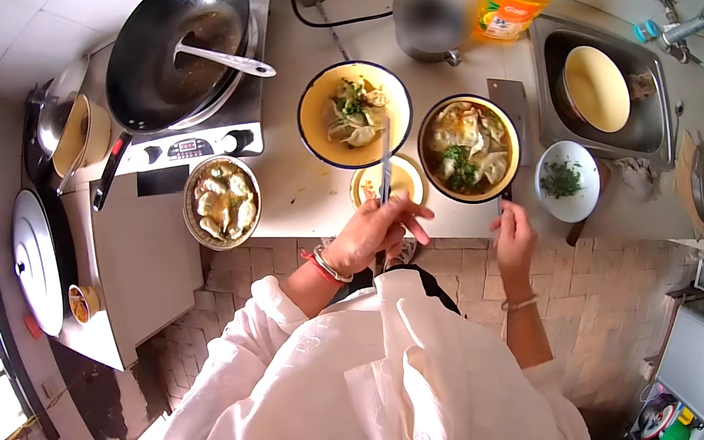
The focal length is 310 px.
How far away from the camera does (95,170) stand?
25.46 inches

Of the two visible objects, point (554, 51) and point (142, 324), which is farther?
point (142, 324)

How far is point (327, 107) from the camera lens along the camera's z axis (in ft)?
1.763

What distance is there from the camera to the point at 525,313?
391mm

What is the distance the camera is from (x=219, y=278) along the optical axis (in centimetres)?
146.5

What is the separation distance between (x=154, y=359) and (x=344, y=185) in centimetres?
172.4

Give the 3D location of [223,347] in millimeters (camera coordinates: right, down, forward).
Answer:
(-155, 150, 324)

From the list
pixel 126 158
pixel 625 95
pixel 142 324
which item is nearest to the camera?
pixel 625 95

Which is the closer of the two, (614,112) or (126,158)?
(614,112)

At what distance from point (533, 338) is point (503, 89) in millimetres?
464

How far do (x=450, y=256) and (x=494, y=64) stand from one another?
35.85 inches

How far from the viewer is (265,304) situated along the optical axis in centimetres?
36.4

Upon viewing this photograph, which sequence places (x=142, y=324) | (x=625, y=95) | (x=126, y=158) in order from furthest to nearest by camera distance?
(x=142, y=324), (x=126, y=158), (x=625, y=95)

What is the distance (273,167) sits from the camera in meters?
0.597

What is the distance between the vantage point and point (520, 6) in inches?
14.26

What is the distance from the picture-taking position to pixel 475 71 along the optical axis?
0.528 meters

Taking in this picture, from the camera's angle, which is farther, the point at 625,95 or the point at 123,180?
the point at 123,180

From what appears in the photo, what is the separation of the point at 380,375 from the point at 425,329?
6.3 centimetres

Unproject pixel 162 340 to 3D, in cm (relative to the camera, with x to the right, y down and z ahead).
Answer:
(-118.9, 72.7, 155.1)

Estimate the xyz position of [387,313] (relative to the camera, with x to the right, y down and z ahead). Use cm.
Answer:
(3.5, 9.0, 29.0)

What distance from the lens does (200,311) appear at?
1539 millimetres

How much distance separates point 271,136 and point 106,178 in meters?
0.351

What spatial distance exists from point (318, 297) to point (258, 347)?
10.0 cm
